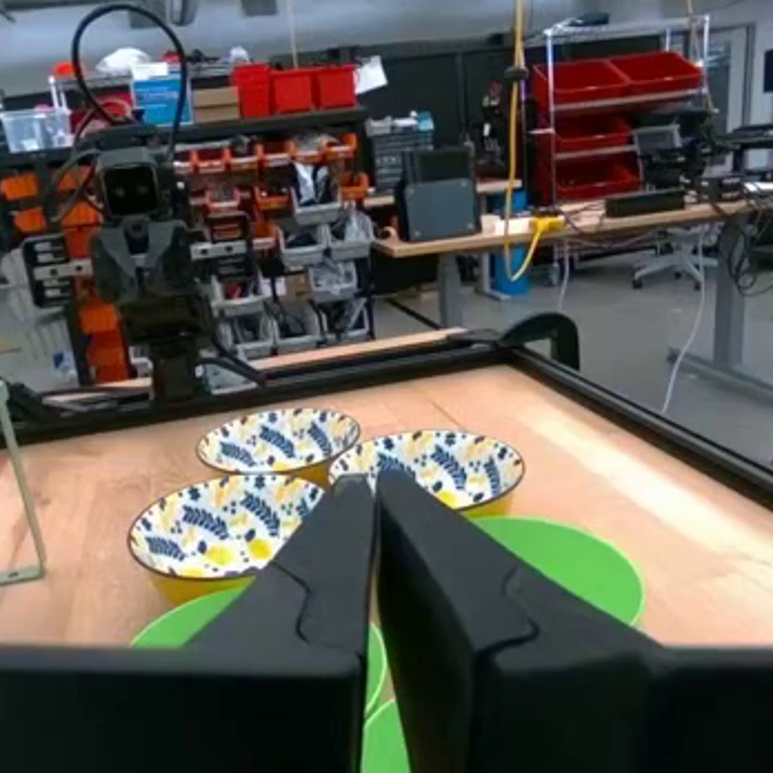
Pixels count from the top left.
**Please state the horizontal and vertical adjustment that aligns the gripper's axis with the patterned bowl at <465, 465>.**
Right by 10.5 cm, down by 17.5 cm

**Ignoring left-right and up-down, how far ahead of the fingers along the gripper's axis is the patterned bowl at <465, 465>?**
~34.5 cm

